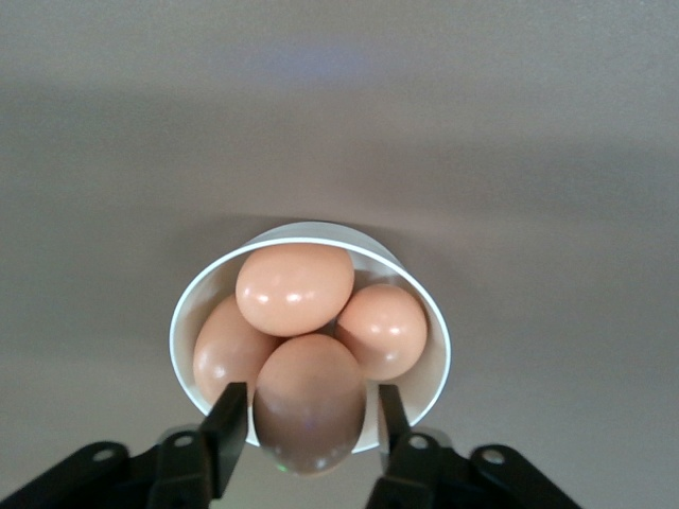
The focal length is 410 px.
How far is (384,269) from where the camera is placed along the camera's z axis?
185 millimetres

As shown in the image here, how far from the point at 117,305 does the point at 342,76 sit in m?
0.17

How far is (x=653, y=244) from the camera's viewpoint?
196 mm

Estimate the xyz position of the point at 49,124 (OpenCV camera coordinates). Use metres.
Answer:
(-0.129, -0.058, 0.179)

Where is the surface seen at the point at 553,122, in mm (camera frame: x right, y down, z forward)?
(89, -57, 173)

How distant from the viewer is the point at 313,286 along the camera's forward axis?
0.16 m

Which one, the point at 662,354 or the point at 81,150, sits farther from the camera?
the point at 662,354

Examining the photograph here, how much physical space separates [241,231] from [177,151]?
4.6 cm

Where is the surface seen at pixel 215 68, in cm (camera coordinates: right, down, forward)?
(-5.2, -7.7, 16.7)

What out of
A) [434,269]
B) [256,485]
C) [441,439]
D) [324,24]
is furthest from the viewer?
[256,485]

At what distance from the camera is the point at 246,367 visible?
0.17 meters

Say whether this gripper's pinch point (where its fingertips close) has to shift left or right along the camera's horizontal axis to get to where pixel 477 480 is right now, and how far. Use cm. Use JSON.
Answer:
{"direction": "right", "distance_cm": 4.5}

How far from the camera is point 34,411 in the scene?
25.7 cm

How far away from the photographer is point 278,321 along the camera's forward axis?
161 millimetres

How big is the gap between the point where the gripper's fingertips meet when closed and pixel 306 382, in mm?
25

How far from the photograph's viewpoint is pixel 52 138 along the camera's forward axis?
7.13 inches

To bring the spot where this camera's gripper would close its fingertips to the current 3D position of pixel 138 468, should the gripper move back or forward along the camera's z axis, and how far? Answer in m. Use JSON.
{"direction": "back", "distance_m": 0.053}

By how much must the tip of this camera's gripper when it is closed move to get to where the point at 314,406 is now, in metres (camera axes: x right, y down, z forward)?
(0.001, -0.009, -0.024)

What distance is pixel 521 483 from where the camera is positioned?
0.10 m

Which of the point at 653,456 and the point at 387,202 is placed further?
the point at 653,456

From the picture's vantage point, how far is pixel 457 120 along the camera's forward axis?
173 millimetres

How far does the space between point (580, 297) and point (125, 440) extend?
0.944 feet

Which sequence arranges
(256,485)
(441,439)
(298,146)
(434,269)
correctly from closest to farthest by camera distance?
(298,146), (434,269), (441,439), (256,485)

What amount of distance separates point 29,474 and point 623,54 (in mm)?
419

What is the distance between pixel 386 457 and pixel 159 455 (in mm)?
65

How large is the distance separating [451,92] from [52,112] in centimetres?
17.1

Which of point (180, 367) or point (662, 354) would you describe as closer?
point (180, 367)
